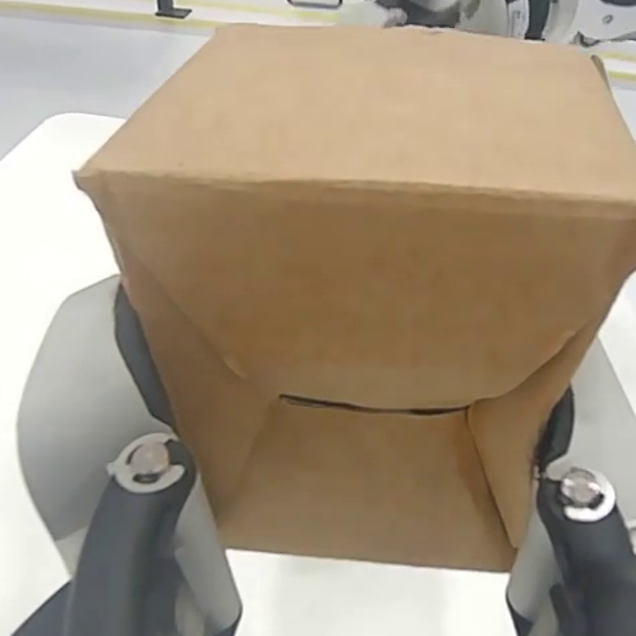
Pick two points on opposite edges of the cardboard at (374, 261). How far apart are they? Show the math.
Real size ≈ 9.8 cm
Edge pixels: (346, 557), (397, 29)
Apparent size = √((397 − 346)² + (557 − 29)²) = 530 px
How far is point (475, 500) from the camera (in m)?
0.12
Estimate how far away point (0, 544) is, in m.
0.32
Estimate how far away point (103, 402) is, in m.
0.10
